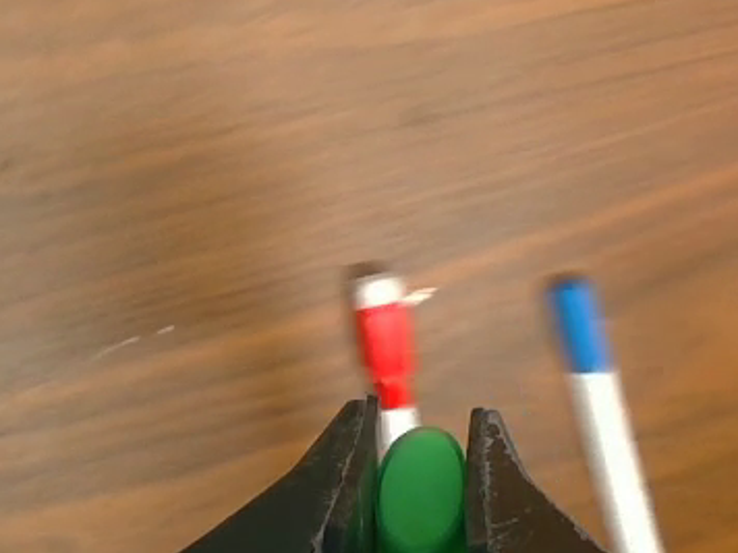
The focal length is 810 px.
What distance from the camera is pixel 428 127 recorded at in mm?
238

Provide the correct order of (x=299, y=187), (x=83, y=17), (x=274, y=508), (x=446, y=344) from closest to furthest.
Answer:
1. (x=274, y=508)
2. (x=83, y=17)
3. (x=299, y=187)
4. (x=446, y=344)

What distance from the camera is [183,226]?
0.229 metres

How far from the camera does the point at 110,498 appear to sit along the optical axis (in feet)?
0.792

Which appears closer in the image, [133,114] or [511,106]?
[133,114]

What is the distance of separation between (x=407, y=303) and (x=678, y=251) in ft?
0.317

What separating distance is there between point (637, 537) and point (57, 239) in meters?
0.213

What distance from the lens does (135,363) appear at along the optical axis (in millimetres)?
235

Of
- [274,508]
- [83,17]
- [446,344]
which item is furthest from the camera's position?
[446,344]

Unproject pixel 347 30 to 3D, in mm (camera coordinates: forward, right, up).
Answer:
(227, -6, 68)

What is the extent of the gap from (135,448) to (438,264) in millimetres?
103

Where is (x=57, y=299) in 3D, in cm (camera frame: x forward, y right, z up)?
(22.7, -8.3, -0.6)

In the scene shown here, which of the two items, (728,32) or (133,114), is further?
(728,32)

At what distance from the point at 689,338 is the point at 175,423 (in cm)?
17.2

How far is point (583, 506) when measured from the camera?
0.279 metres

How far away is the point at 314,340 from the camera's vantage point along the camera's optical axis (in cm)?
24.4

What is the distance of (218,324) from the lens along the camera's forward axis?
0.237 m

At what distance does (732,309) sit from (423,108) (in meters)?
0.134

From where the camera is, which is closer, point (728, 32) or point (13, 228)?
point (13, 228)

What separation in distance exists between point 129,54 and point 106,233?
0.154 ft

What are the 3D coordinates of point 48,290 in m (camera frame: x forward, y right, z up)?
(0.226, -0.084, -0.004)

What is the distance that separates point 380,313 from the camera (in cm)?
23.4

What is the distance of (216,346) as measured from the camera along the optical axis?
0.239 metres
